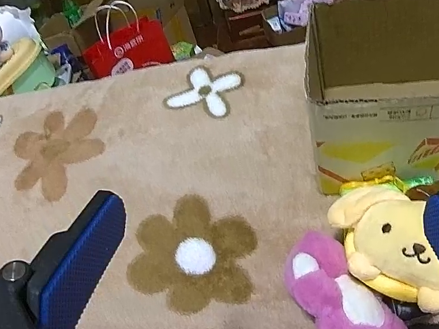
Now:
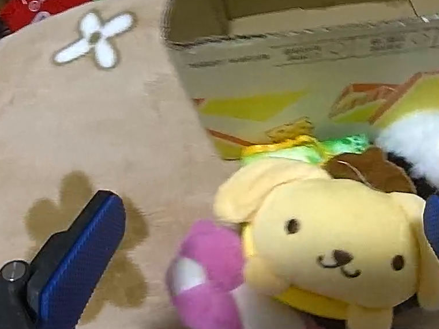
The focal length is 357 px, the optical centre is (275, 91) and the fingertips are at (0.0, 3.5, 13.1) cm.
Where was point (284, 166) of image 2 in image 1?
[378, 191]
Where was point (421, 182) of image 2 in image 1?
out of view
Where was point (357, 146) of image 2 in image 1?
[426, 183]
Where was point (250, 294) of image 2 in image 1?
[348, 281]
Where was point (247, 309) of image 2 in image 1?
[346, 291]
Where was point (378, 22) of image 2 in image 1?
out of view
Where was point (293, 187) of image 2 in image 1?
[386, 204]
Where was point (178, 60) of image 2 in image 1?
[316, 112]
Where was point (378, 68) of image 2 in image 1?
out of view
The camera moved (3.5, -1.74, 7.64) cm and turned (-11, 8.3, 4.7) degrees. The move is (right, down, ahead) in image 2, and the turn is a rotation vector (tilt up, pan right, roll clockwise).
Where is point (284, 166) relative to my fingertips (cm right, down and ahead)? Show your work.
In image 1: (378, 191)
Lens distortion: too large to triangulate
Depth by eye ~ 16.6 cm
Right of the camera = (x - centre x) * depth / focal length = (284 - 275) * 16.6 / 357 = 0.4 cm
Down from the camera = (y - centre y) * depth / focal length = (166 - 91) * 16.6 / 357 = 3.5 cm
Offset = (right, down, depth) - fingertips = (0.4, 3.5, 16.6) - (0.0, 3.5, 13.1) = (0.4, 0.0, 3.5) cm
Would closing now pinch that exact spot? no
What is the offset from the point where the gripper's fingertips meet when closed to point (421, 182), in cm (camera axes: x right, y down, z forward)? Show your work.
In image 1: out of view, so can't triangulate
Depth by eye ~ 17.6 cm
Right of the camera ~ 7.9 cm
Down from the camera ~ 4.9 cm
Offset = (right, down, depth) - fingertips = (7.9, 4.9, 17.6) - (0.0, 3.5, 13.1) = (7.9, 1.4, 4.5) cm
Would closing now pinch that exact spot? no
